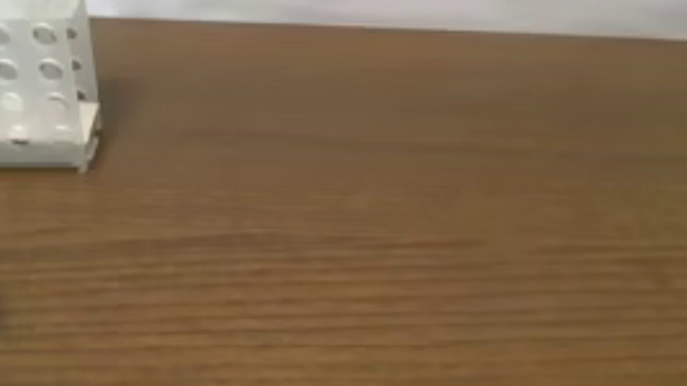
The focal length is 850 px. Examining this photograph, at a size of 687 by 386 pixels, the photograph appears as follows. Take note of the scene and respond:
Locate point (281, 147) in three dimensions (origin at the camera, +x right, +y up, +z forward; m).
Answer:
(-0.035, 0.026, 0.486)

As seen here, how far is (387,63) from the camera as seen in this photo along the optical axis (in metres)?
0.581

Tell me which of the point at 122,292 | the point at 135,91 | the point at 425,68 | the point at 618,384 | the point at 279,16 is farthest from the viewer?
the point at 279,16

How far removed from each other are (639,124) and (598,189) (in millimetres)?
84

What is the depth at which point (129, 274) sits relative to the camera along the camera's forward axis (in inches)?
15.33

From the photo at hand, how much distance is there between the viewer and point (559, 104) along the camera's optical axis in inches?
21.24

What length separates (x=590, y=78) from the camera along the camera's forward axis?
0.573 metres

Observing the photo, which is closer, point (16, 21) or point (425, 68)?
point (16, 21)

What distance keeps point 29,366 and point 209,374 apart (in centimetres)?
7.2

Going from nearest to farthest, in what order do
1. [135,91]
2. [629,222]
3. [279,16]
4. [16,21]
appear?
1. [16,21]
2. [629,222]
3. [135,91]
4. [279,16]

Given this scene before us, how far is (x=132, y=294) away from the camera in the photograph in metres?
0.378

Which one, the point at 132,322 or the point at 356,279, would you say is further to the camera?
the point at 356,279

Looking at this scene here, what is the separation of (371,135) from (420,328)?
16.4cm

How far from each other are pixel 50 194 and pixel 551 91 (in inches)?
12.62

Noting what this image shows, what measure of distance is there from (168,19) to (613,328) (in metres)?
0.408

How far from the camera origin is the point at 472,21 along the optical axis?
0.631 m

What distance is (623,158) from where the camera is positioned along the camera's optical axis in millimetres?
488

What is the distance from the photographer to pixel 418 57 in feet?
1.937

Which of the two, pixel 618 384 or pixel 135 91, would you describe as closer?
pixel 618 384

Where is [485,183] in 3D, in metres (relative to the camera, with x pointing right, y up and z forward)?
(0.078, 0.005, 0.460)

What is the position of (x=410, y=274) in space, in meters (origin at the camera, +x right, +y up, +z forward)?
(0.031, -0.038, 0.396)

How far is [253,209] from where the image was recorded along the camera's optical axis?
43.5 centimetres

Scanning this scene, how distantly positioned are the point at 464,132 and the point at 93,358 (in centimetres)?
26.0
